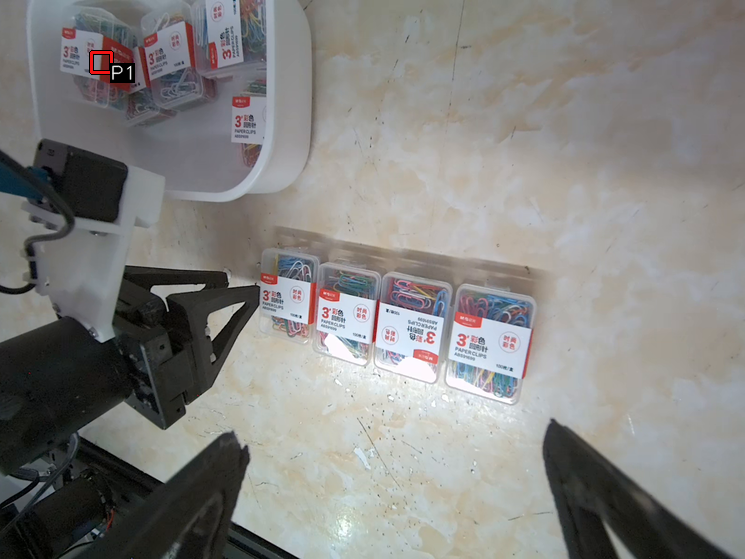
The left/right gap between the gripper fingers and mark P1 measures 0.240 meters left.
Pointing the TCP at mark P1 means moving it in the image up.
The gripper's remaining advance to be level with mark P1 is 0.233 meters.
